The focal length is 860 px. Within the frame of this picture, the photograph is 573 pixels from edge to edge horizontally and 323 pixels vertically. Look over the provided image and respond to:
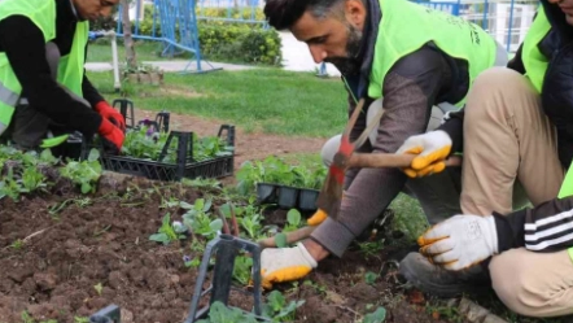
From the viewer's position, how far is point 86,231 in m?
2.99

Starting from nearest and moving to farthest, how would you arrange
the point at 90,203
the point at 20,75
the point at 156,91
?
the point at 90,203 → the point at 20,75 → the point at 156,91

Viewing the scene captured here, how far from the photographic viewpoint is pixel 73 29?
4398 millimetres

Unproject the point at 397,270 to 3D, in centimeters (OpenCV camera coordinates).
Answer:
(37, 36, 286)

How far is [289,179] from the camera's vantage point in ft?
11.5

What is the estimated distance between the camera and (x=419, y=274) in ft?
8.65

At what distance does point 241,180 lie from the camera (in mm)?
3578

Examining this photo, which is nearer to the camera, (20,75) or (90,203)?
(90,203)

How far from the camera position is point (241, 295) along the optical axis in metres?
2.48

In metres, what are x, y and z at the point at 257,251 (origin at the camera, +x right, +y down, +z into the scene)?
(-0.07, 0.21, 2.06)

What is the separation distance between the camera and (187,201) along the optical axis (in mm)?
3385

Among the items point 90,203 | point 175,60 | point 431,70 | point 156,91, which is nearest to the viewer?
point 431,70

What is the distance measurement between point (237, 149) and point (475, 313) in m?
2.84

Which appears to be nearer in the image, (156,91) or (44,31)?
(44,31)

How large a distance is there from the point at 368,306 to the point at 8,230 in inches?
52.3

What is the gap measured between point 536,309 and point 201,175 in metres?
2.03

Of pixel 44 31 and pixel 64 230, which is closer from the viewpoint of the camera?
pixel 64 230

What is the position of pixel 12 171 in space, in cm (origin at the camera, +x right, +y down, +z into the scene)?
(-112, 4, 348)

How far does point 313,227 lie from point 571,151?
0.83m

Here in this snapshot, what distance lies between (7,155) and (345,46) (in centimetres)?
173

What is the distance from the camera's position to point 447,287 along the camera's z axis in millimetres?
2615

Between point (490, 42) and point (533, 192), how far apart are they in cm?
75

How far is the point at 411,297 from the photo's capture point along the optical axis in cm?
267
